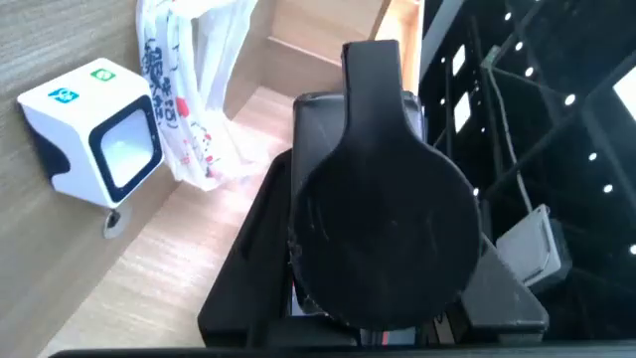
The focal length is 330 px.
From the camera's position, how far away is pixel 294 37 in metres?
0.792

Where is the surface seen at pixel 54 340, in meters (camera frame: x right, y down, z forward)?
(-0.310, 0.193, 0.381)

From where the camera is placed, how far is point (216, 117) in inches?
21.30

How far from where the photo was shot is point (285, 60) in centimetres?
82.1

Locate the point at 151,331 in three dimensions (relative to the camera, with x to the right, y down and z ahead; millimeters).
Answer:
(-213, 199, 415)

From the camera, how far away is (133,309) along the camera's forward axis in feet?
1.398

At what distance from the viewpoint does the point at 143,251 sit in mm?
480

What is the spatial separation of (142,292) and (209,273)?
0.295 feet

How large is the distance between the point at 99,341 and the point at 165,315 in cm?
7.5

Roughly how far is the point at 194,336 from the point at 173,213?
20.0 centimetres

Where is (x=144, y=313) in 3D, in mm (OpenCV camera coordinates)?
(-228, 181, 427)

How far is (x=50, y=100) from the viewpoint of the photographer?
24.2cm

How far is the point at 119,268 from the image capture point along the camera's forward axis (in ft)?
1.492

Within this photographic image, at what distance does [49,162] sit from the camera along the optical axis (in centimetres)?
27.6

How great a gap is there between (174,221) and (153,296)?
12.4 centimetres

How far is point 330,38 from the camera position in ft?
2.542
